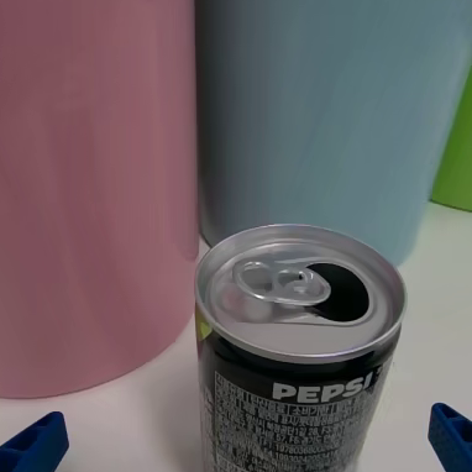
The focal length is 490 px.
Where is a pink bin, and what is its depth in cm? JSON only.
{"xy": [78, 221], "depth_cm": 17.4}
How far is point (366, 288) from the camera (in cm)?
12.4
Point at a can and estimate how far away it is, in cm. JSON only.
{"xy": [294, 352], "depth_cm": 10.5}
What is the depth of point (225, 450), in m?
0.135
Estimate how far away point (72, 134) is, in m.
0.156
